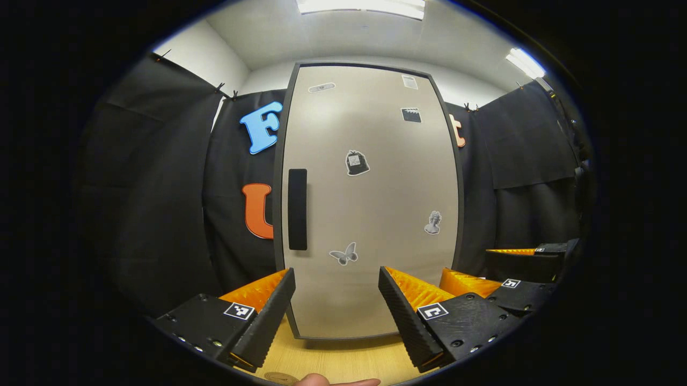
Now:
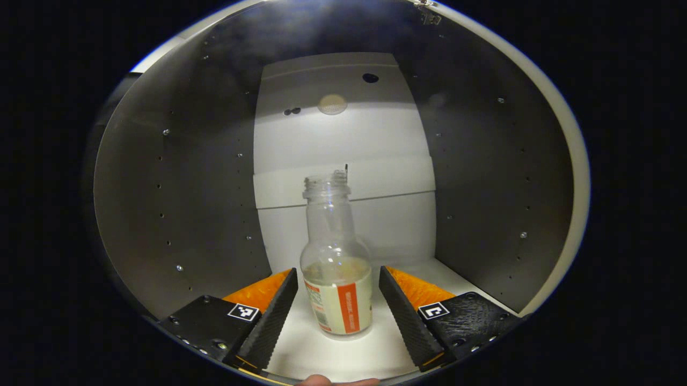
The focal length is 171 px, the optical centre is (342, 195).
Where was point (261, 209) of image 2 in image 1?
[310, 212]
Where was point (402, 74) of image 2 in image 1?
hidden
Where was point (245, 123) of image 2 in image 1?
hidden
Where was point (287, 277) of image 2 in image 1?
on the gripper
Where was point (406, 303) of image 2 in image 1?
on the gripper
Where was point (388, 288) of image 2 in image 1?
on the gripper
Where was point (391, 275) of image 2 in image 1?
on the gripper
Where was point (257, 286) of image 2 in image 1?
on the gripper
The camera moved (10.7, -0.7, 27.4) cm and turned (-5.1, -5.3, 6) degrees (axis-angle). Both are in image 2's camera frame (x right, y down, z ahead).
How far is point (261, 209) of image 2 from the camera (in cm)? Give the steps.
In image 1: (310, 212)
Lens distortion: too large to triangulate
Depth by eye ≈ 30.0 cm
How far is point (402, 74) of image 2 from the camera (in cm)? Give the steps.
In image 1: hidden, so can't triangulate
Depth by eye ≈ 28.9 cm
